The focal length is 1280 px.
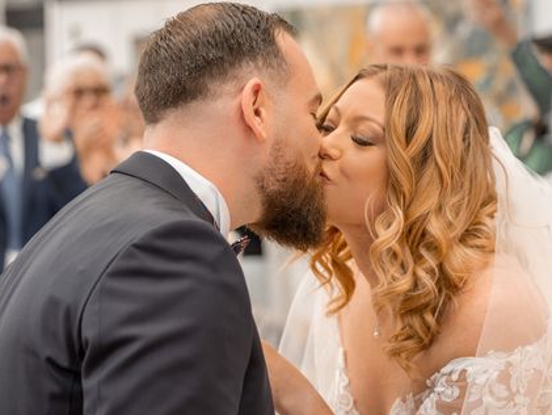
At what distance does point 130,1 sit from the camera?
898cm

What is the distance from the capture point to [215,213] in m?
1.77

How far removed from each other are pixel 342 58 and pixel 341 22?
0.20m

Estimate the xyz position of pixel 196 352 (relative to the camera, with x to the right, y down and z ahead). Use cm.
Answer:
(-9, 17, 150)

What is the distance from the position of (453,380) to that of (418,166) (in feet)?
1.28

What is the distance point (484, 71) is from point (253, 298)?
5.34 feet

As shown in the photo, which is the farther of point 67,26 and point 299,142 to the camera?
point 67,26

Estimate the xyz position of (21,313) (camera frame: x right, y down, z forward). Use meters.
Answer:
(-0.32, 0.13, 1.63)

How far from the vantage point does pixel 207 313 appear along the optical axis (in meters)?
1.52

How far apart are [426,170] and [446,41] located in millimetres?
4410

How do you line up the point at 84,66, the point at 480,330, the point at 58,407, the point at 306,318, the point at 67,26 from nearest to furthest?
the point at 58,407
the point at 480,330
the point at 306,318
the point at 84,66
the point at 67,26

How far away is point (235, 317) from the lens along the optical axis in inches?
61.4

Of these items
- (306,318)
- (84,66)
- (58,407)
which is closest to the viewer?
(58,407)

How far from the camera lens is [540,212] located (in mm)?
2519

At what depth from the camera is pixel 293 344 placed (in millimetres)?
2952

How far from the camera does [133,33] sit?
29.3ft

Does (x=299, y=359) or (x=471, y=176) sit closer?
(x=471, y=176)

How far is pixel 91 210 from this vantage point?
170 centimetres

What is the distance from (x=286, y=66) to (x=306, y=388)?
2.03 ft

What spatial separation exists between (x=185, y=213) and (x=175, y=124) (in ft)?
0.64

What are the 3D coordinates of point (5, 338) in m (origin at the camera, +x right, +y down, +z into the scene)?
(-0.34, 0.17, 1.64)

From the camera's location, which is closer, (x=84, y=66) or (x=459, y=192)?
(x=459, y=192)

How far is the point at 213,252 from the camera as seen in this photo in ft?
5.13
